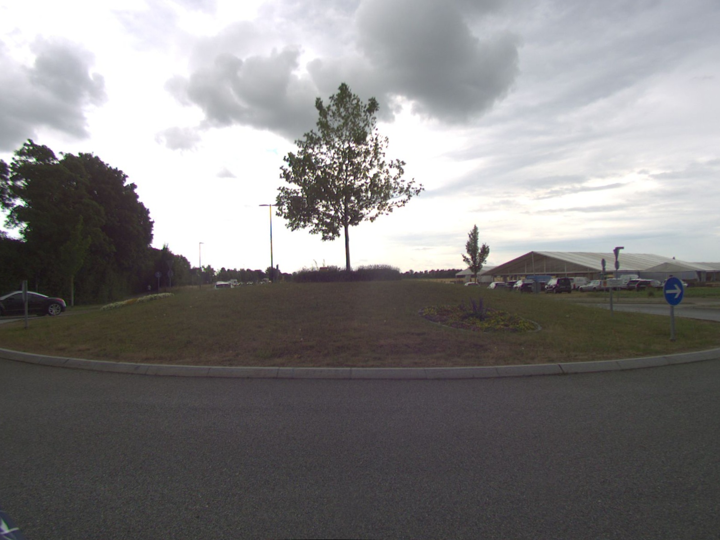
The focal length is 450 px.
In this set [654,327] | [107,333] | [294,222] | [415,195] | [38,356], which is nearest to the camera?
[38,356]

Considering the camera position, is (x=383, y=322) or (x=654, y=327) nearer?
(x=383, y=322)

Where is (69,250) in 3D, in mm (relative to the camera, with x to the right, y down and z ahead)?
(-18953, -1251, 28127)

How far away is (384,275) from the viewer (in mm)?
16527

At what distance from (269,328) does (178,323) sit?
7.47ft

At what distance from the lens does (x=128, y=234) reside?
44.1 metres

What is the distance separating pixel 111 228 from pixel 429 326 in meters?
43.0

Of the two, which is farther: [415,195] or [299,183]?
[299,183]

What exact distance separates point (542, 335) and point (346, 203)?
903 cm

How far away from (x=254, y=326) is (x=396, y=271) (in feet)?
29.4

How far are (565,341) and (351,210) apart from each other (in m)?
9.57

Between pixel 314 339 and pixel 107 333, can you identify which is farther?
pixel 107 333

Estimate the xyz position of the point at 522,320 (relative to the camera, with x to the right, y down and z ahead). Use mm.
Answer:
(3766, 1148, 10761)

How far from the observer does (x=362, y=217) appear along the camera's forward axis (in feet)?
63.5

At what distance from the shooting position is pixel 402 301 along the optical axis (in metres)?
11.9

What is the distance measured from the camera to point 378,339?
8.40 m

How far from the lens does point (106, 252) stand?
1654 inches

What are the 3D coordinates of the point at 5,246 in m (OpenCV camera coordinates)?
(-26.21, -1.70, 31.44)

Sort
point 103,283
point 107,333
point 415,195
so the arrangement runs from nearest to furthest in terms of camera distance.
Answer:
1. point 107,333
2. point 415,195
3. point 103,283

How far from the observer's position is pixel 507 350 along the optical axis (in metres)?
8.01

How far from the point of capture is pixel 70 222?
110 ft

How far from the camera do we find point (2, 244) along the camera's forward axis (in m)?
32.1

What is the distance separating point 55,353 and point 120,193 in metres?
42.2
